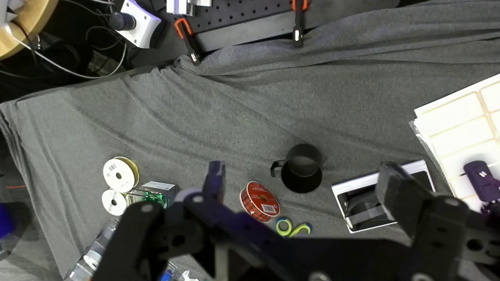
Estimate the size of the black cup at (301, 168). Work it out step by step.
True size: about 10.1 cm
Edge pixels: (284, 183), (320, 154)
Apparent size = sqrt((320 - 284)^2 + (183 - 154)^2) = 46 px
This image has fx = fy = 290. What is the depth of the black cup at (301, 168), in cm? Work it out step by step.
Distance from the camera = focal length * true size / apparent size = 290 * 10.1 / 46 = 63.7 cm
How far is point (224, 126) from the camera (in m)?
0.69
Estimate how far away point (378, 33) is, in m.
0.54
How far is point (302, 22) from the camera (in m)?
0.58
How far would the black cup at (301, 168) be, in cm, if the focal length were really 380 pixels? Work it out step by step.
Distance from the camera = focal length * true size / apparent size = 380 * 10.1 / 46 = 83.4 cm
